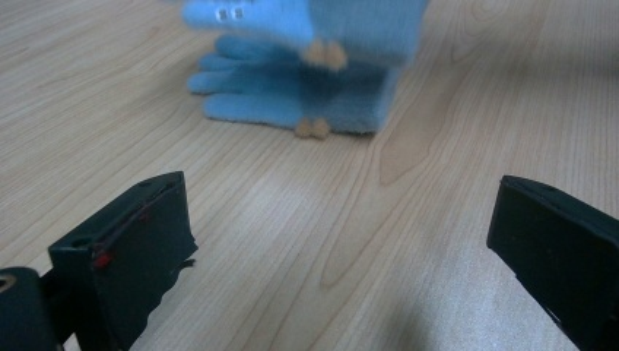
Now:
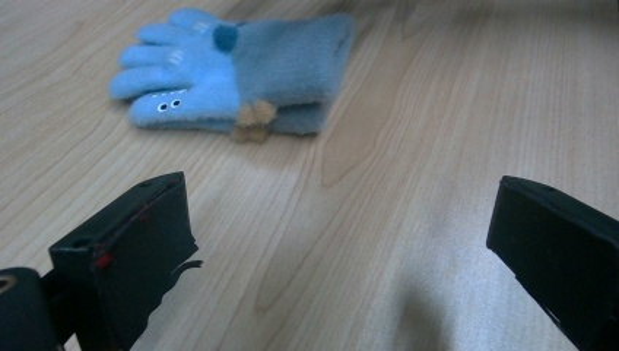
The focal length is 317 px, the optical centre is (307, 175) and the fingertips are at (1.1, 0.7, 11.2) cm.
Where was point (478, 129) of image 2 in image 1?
[526, 146]
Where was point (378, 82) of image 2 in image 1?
[430, 99]
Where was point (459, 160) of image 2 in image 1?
[509, 172]
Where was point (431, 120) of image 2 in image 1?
[481, 135]
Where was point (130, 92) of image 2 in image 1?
[206, 87]
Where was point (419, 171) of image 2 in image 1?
[471, 179]
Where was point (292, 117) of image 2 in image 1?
[354, 116]
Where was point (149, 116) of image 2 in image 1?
[223, 108]
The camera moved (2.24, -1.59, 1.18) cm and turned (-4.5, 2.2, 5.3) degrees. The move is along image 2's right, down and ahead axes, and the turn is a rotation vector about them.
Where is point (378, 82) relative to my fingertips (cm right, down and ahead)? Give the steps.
Match in image 1: (430, 99)
Lens distortion: small
Corrected for the turn = (430, 99) rotated by (4.5, -2.2, -5.3) degrees = (410, 63)
Disparity in x = 410 − 378 = 32 px
Pixels from centre = 410 − 307 = 103 px
Depth = (focal length × move right − pixels from centre × move ahead) / disparity = (317 × 2.24 − 103 × 1.18) / 32 = (710.08 − 121.54) / 32 = 588.54 / 32 = 18.4 cm
Right of the camera = (x − centre x) × depth / focal length = (378 − 307) × 18.4 / 317 = 4.1 cm
Down from the camera = (y − centre y) × depth / focal length = (82 − 175) × 18.4 / 317 = -5.4 cm
From the fingertips = (right, down, depth) − fingertips = (4.1, -5.4, 18.4) − (1.1, 0.7, 11.2) = (3.0, -6.1, 7.2) cm
Would the fingertips close on that exact spot? no
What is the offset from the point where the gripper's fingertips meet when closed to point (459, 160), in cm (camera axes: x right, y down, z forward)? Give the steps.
Match in image 1: (509, 172)
Lens distortion: small
Corrected for the turn = (509, 172) rotated by (4.5, -2.2, -5.3) degrees = (491, 130)
Disparity in x = 491 − 459 = 32 px
Pixels from centre = 491 − 307 = 184 px
Depth = (focal length × move right − pixels from centre × move ahead) / disparity = (317 × 2.24 − 184 × 1.18) / 32 = (710.08 − 217.12) / 32 = 492.96 / 32 = 15.4 cm
Right of the camera = (x − centre x) × depth / focal length = (459 − 307) × 15.4 / 317 = 7.4 cm
Down from the camera = (y − centre y) × depth / focal length = (160 − 175) × 15.4 / 317 = -0.7 cm
From the fingertips = (right, down, depth) − fingertips = (7.4, -0.7, 15.4) − (1.1, 0.7, 11.2) = (6.3, -1.4, 4.2) cm
Would the fingertips close on that exact spot? no
